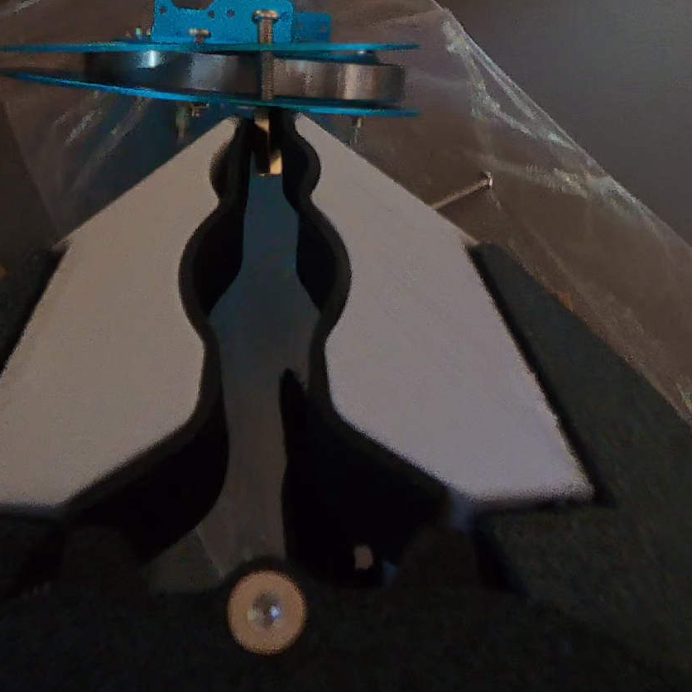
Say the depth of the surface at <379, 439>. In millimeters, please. The camera is 74 millimeters from the surface at <379, 439>.
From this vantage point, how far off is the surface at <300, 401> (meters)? 0.201 meters or so.
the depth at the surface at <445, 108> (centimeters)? Looks like 24.1 centimeters.
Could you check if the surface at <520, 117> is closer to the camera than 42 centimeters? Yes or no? Yes
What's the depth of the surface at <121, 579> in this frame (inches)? About 2.4 inches from the camera.
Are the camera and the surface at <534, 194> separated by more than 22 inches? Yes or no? No
